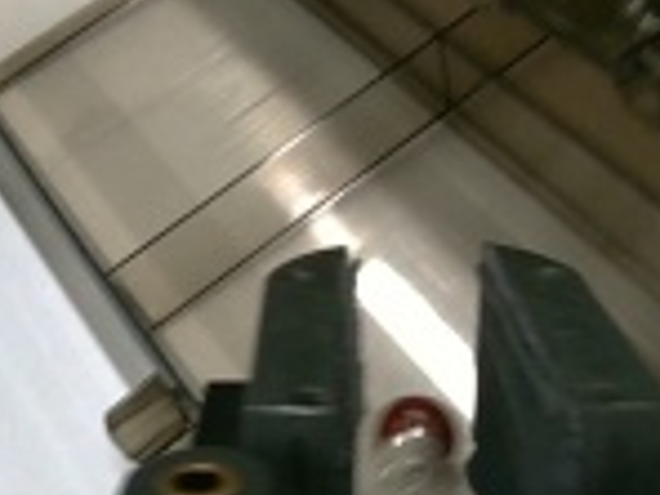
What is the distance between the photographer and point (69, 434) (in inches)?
6.04

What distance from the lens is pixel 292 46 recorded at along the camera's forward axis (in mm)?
191

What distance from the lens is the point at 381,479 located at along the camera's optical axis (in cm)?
13.0

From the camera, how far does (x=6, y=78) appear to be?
0.664 feet

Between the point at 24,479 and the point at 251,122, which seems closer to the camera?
the point at 24,479

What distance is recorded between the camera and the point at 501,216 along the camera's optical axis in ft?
0.523

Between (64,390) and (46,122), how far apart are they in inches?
2.40

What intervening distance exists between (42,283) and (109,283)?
4.8 cm

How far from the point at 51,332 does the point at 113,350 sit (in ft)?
0.042

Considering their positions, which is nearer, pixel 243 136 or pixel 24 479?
pixel 24 479

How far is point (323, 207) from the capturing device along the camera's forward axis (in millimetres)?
167

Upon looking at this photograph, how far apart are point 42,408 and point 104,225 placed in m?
0.036

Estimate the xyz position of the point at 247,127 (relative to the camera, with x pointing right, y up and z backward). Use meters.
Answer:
(-0.015, 0.022, -0.182)

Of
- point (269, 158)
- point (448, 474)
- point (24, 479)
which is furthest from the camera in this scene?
point (269, 158)

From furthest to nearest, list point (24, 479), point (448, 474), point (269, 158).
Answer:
point (269, 158) → point (24, 479) → point (448, 474)

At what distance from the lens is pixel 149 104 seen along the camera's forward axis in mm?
190

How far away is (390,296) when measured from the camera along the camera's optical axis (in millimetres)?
155

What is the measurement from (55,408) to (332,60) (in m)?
0.082

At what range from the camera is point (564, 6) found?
4.39 inches

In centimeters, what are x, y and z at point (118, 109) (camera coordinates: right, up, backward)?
(-4.2, 2.7, -19.1)

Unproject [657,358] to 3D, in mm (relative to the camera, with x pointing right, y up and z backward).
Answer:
(47, -16, -139)

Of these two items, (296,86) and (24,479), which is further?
(296,86)
